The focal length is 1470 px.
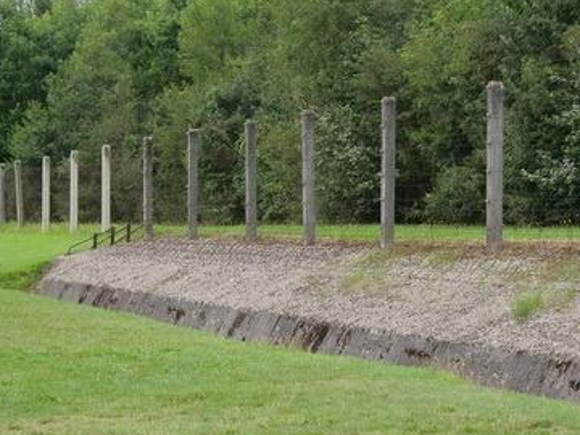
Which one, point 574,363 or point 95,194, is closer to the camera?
point 574,363

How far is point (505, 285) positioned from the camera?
16563 mm

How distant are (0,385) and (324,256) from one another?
30.8 ft

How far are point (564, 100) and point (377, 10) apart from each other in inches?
727

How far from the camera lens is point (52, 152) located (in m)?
79.1

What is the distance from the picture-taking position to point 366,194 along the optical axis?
37.4m

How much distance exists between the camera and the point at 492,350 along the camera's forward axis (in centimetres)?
1462

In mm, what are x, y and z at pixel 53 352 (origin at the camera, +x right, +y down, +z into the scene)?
(-2634, 1501, 16484)

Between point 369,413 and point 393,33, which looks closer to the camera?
point 369,413

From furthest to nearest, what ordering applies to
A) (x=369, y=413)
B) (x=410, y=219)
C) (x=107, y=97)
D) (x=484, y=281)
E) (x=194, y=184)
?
(x=107, y=97), (x=410, y=219), (x=194, y=184), (x=484, y=281), (x=369, y=413)

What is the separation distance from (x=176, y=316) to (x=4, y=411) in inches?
453

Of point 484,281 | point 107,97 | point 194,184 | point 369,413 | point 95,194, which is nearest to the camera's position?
point 369,413

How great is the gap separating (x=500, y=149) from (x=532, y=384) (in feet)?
17.7

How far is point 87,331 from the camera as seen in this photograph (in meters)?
19.6

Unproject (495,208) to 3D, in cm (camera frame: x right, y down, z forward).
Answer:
(256, -11, 1833)

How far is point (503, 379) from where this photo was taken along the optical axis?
14.1 metres

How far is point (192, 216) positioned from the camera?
2975 cm

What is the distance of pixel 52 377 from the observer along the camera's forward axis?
46.1 ft

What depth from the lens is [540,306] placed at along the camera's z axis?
15196 mm

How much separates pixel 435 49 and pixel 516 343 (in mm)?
28839

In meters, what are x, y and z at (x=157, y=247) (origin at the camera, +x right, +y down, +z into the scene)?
(-2.76, 0.62, 30.62)

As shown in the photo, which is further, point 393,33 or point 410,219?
point 393,33

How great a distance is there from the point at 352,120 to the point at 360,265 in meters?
23.1
